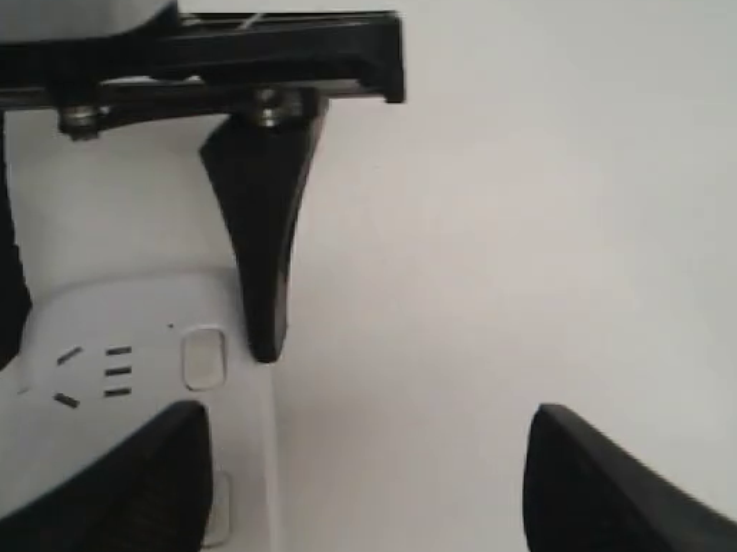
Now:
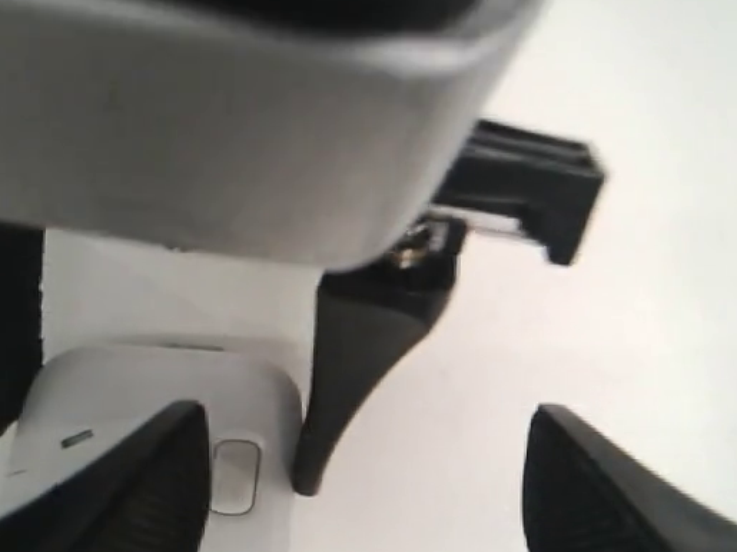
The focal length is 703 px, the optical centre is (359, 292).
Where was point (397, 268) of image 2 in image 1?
[263, 126]
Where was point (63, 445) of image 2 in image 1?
[59, 362]
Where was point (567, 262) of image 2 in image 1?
[401, 100]
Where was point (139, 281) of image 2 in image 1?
[106, 239]
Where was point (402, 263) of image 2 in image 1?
[267, 122]
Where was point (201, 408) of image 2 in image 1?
on the gripper
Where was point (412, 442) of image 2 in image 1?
[359, 319]
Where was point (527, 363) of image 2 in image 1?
[447, 238]
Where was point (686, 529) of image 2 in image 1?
on the gripper
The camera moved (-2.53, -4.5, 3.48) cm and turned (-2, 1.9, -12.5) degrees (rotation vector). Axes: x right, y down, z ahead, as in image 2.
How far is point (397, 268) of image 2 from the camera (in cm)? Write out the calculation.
Same point in image 1: (263, 126)
Lens distortion: small
Corrected for the turn = (263, 126) rotated by (2, -1.9, 12.5) degrees = (280, 80)
Disparity in y = 80 - 268 = -188 px
Pixels from centre = 80 - 292 = -212 px
Depth = (focal length * move down - pixels from centre * move ahead) / disparity = (703 * (-4.5) - (-212) * 3.48) / (-188) = (-3163.5 - (-737.76)) / (-188) = -2425.74 / (-188) = 12.9 cm
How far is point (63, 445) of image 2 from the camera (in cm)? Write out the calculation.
Same point in image 1: (59, 362)
Lens distortion: small
Corrected for the turn = (59, 362) rotated by (2, -1.9, 12.5) degrees = (26, 268)
Disparity in y = 268 - 445 = -177 px
Pixels from centre = 268 - 292 = -24 px
Depth = (focal length * move down - pixels from centre * move ahead) / disparity = (703 * (-4.5) - (-24) * 3.48) / (-177) = (-3163.5 - (-83.52)) / (-177) = -3079.98 / (-177) = 17.4 cm
